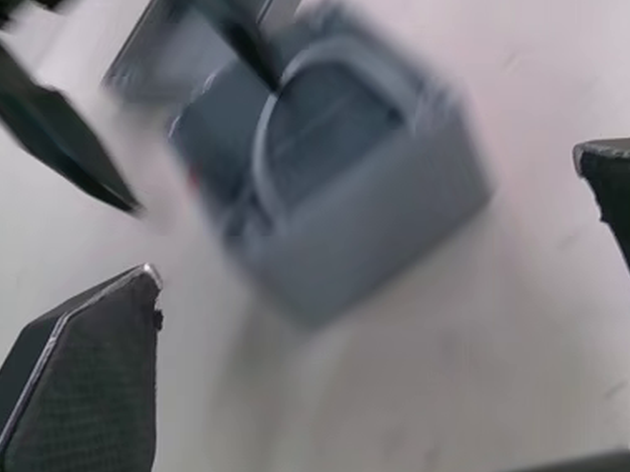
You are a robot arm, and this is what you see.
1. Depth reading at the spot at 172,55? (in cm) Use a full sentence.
The estimated depth of the spot at 172,55 from the camera is 25.5 centimetres.
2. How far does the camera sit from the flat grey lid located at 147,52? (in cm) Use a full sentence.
From the viewpoint of this photo, the flat grey lid located at 147,52 is 26.4 centimetres away.
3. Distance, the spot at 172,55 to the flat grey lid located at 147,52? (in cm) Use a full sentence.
In the real scene, the spot at 172,55 and the flat grey lid located at 147,52 are separated by 1.5 centimetres, point to point.
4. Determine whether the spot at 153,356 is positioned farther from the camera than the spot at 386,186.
No.
